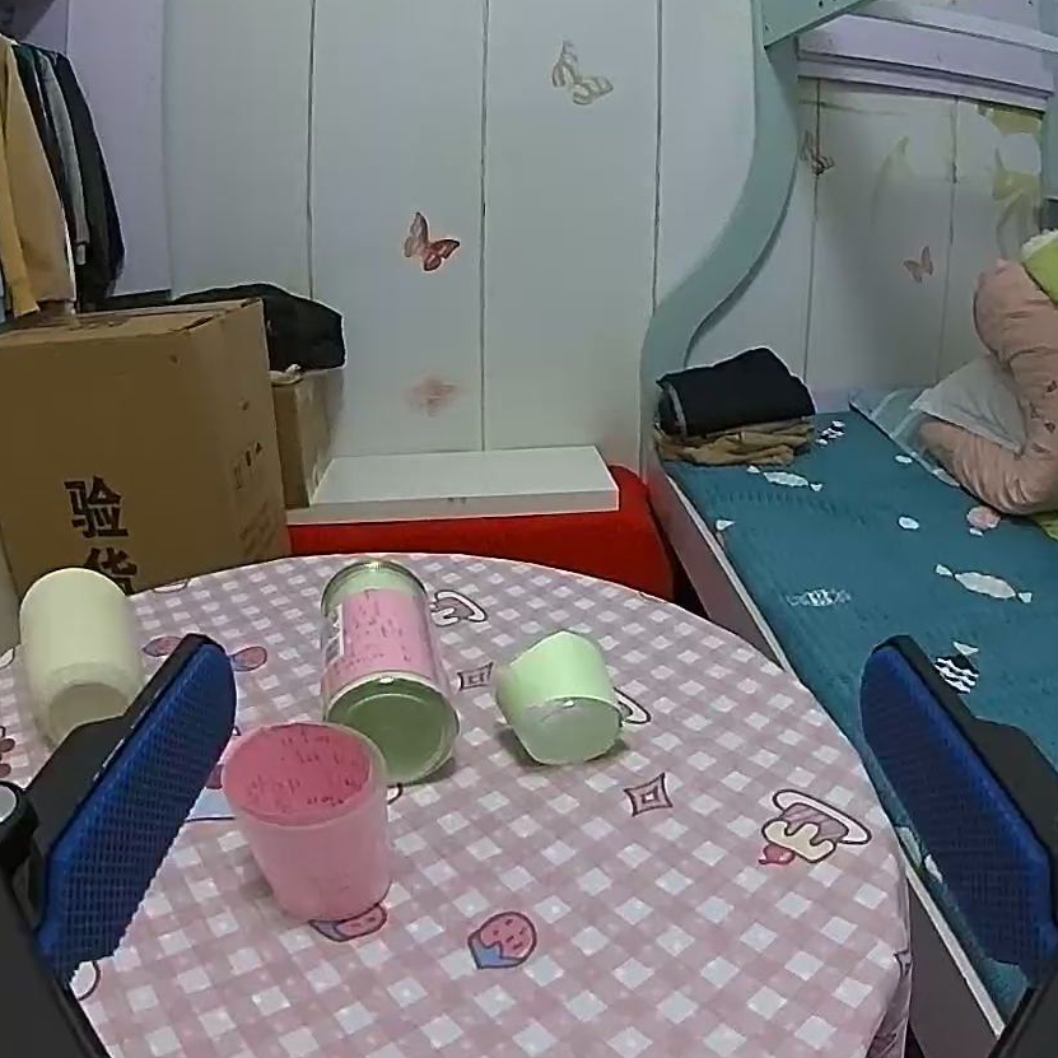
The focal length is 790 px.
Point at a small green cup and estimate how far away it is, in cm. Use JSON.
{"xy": [559, 698], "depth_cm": 36.9}
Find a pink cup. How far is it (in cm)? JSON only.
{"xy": [311, 819], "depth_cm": 26.1}
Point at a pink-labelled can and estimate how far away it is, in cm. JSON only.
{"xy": [385, 672], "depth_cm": 35.8}
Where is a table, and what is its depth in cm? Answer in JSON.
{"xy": [544, 1022], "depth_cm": 23.0}
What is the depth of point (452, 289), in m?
1.783
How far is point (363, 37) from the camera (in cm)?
160.1
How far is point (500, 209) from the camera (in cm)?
174.2
